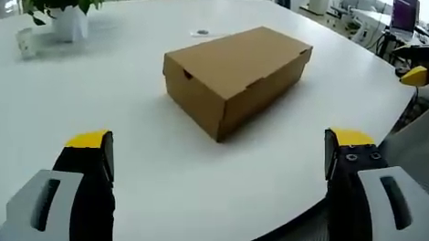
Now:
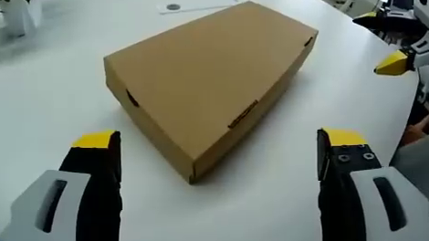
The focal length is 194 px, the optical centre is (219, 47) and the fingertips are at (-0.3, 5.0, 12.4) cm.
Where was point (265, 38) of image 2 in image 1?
[270, 48]
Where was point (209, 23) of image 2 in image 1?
[233, 38]
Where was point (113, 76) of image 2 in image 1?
[172, 64]
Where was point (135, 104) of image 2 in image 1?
[189, 77]
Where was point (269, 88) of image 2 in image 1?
[272, 72]
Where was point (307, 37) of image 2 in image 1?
[302, 49]
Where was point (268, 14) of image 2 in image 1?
[275, 35]
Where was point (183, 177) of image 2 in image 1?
[211, 136]
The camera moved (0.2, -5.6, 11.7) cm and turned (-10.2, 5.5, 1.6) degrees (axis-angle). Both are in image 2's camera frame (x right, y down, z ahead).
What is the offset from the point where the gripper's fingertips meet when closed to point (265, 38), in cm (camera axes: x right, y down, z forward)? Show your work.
Same point in image 1: (270, 48)
Lens distortion: small
With the camera's turn undone = (270, 48) rotated by (10.2, -5.5, -1.6) degrees = (251, 12)
Disparity in y = 12 − 38 = -26 px
Pixels from centre = 12 − 47 = -35 px
Depth = (focal length × move down − pixels from centre × move ahead) ÷ disparity = (194 × (-5.6) − (-35) × 11.7) ÷ (-26) = (-1086.4 − (-409.5)) ÷ (-26) = -676.9 ÷ (-26) = 26.0 cm
Right of the camera = (x − centre x) × depth ÷ focal length = (265 − 219) × 26.0 ÷ 194 = 6.2 cm
Down from the camera = (y − centre y) × depth ÷ focal length = (38 − 47) × 26.0 ÷ 194 = -1.2 cm
Offset = (right, down, depth) − fingertips = (6.2, -1.2, 26.0) − (-0.3, 5.0, 12.4) = (6.5, -6.2, 13.6) cm
Would the fingertips close on that exact spot? no
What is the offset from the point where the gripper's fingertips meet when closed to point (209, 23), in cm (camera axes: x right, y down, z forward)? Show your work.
Same point in image 1: (233, 38)
Lens distortion: small
With the camera's turn undone = (233, 38) rotated by (10.2, -5.5, -1.6) degrees = (214, 3)
Disparity in y = 3 − 23 = -20 px
Pixels from centre = 3 − 47 = -44 px
Depth = (focal length × move down − pixels from centre × move ahead) ÷ disparity = (194 × (-5.6) − (-44) × 11.7) ÷ (-20) = (-1086.4 − (-514.8)) ÷ (-20) = -571.6 ÷ (-20) = 28.6 cm
Right of the camera ≈ -1.6 cm
Down from the camera ≈ -3.7 cm
Offset = (right, down, depth) − fingertips = (-1.6, -3.7, 28.6) − (-0.3, 5.0, 12.4) = (-1.3, -8.7, 16.2) cm
Would the fingertips close on that exact spot? no
